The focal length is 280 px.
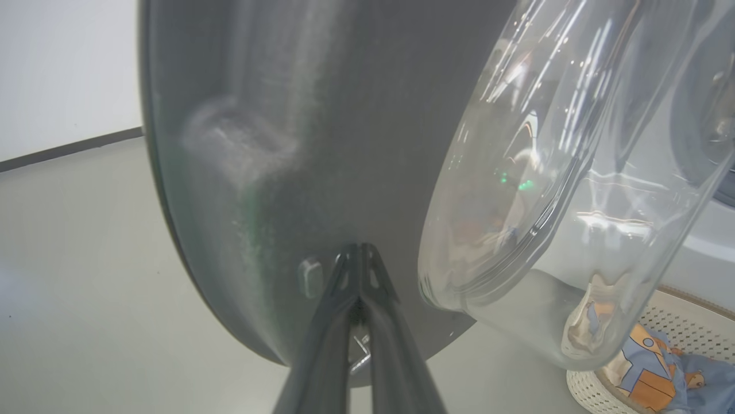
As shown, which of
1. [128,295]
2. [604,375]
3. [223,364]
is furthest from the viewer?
[128,295]

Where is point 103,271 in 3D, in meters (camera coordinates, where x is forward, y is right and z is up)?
(0.678, -0.642, -0.179)

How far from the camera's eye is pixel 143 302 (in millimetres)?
621

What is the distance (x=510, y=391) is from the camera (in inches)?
18.87

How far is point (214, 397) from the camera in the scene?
485mm

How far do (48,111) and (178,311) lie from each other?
36.77 inches

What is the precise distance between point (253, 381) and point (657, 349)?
2.172 ft

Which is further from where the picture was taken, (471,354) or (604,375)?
(471,354)

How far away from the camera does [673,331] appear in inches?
18.16

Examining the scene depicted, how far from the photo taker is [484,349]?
53.2cm

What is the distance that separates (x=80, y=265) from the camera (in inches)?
26.74

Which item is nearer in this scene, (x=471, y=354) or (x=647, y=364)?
(x=647, y=364)

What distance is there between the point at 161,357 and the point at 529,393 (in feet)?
2.221

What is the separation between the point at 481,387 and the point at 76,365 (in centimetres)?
75.8

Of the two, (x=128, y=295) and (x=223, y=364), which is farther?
(x=128, y=295)

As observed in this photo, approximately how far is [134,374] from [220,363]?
0.158 metres

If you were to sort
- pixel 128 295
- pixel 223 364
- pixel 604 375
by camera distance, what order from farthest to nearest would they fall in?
pixel 128 295 → pixel 223 364 → pixel 604 375

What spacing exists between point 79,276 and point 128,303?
0.186m

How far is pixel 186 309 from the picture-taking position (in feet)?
1.994

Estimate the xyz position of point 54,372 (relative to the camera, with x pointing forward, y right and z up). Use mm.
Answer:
(494, -586, -327)

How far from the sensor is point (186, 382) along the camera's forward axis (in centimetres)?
49.6

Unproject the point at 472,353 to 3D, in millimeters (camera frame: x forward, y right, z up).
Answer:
(529, 202, -290)

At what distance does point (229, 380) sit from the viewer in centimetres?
50.7
